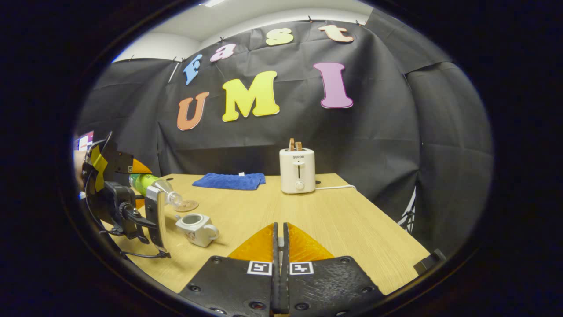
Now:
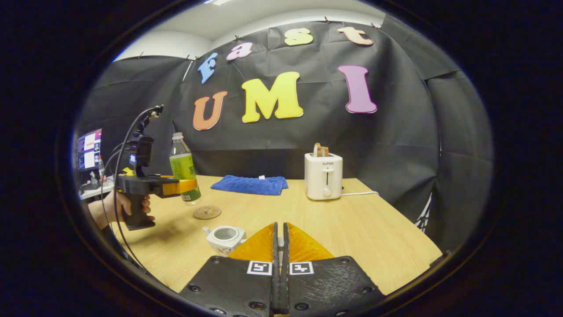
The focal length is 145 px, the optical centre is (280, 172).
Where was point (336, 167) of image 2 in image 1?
[307, 160]
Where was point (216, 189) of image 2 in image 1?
[197, 185]
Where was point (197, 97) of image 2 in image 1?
[181, 98]
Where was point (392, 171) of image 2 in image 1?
[371, 164]
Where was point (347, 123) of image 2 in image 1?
[322, 118]
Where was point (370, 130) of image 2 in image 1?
[347, 125]
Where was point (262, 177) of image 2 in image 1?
[241, 174]
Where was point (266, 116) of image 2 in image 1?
[245, 114]
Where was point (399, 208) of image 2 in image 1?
[379, 202]
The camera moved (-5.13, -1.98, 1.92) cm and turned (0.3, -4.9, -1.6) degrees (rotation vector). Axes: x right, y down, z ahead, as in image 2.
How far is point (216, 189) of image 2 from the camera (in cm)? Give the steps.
Same point in image 1: (197, 185)
Lens distortion: too large to triangulate
Depth by eye ≈ 64.3 cm
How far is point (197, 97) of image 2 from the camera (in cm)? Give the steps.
Same point in image 1: (181, 98)
Lens distortion: too large to triangulate
Depth by eye ≈ 95.0 cm
